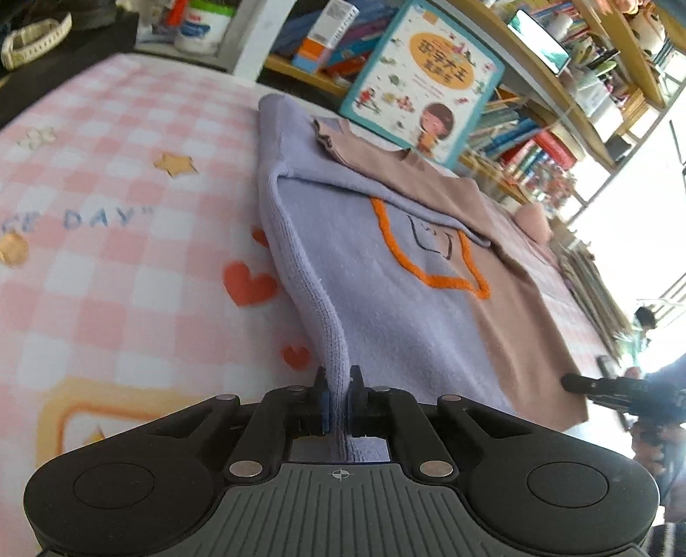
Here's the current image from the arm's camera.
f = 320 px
Where along the depth axis is the point at x=317, y=502, counting from the camera? Round it.
2 in.
What distance separates the point at x=225, y=278 from the camera? Round it.
7 in.
What depth would a depth sensor at the camera report for the point at x=251, y=37? Round it.
15 in.
What depth does the camera see the point at x=321, y=159 at? Round it.
12 in.
